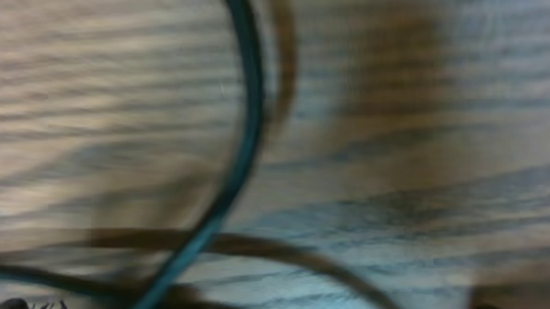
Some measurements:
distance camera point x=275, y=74 95 mm.
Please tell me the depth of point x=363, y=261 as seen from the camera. 102 mm.
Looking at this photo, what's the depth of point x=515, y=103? 88 mm.
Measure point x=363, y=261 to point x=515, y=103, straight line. 47 mm.
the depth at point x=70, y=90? 105 mm.
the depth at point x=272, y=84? 96 mm.
